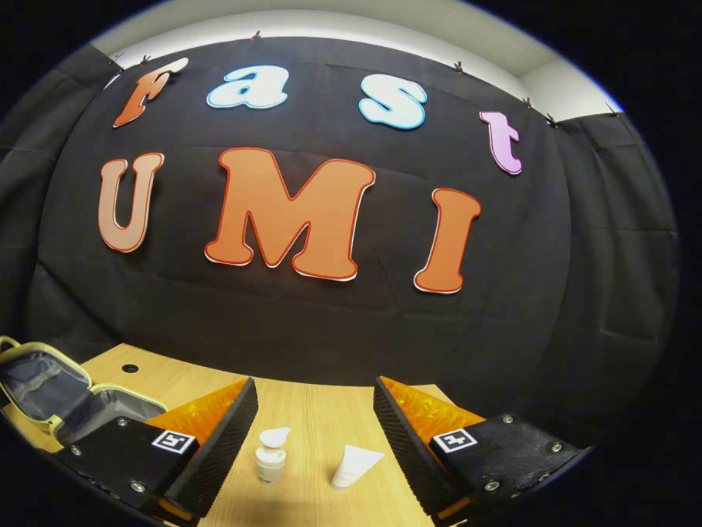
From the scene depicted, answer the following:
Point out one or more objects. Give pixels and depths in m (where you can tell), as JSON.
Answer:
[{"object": "small pump bottle", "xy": [271, 458], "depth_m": 0.237}, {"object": "white tube", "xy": [355, 465]}, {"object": "black cloth wall", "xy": [309, 335], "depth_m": 0.605}]

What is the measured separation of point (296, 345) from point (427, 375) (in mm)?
418

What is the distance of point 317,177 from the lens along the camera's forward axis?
528 millimetres

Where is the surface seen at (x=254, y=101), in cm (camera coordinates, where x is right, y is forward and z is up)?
(-22.8, 48.4, 49.0)

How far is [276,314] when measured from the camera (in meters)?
0.584

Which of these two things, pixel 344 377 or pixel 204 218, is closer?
pixel 204 218

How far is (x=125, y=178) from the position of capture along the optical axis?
1.506 ft

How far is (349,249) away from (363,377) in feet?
1.371

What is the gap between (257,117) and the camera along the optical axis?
19.34 inches

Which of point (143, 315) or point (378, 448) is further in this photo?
point (143, 315)

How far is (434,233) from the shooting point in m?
0.587

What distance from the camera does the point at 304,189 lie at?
0.530 metres

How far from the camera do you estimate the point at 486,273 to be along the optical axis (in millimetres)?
626

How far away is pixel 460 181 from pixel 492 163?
0.497 feet

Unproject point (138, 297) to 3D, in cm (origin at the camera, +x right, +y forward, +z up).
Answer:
(-63.2, 53.3, -11.2)

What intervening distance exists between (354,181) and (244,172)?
0.258m

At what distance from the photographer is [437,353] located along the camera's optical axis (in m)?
0.656
